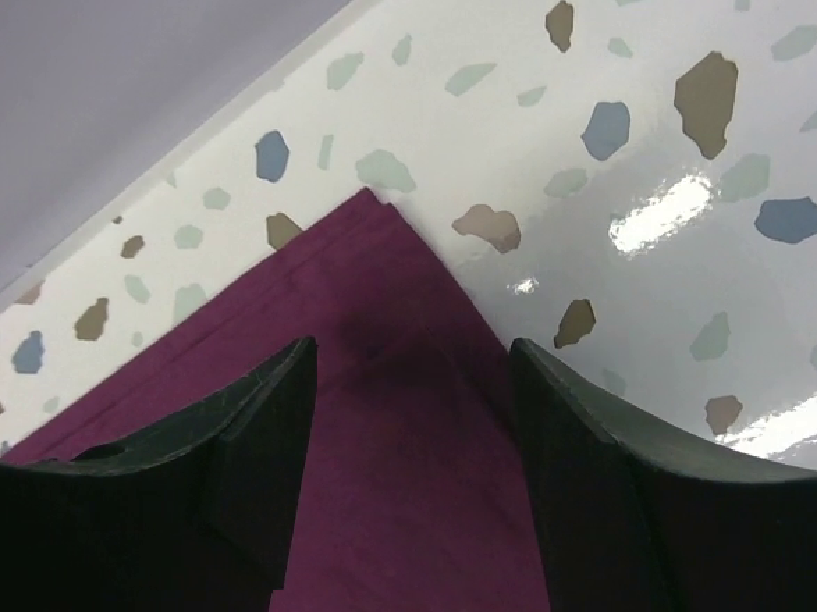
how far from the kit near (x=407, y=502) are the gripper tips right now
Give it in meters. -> My estimate: 0.050 m.
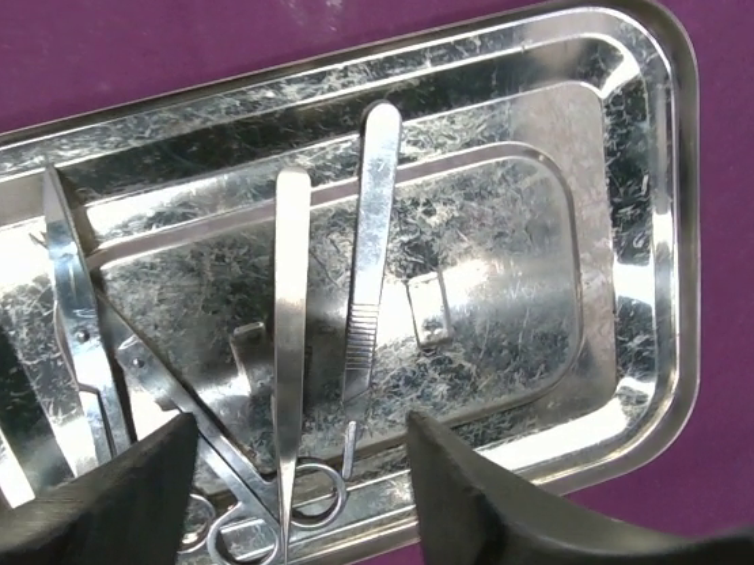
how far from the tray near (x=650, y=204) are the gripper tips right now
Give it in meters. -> My estimate: 0.140 m.
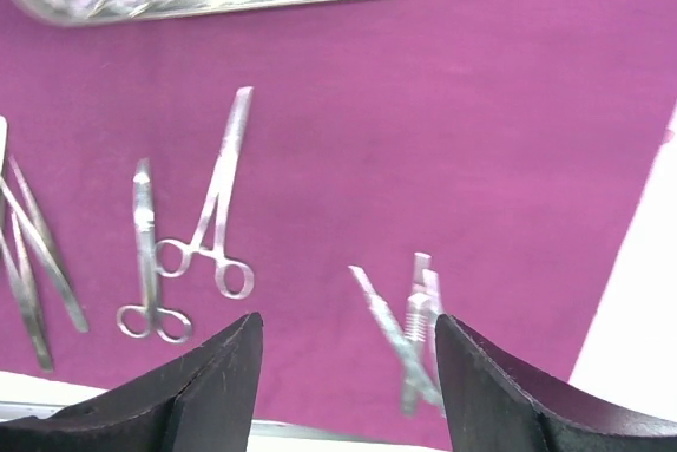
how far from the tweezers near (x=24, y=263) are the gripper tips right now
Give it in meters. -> My estimate: 0.302 m.
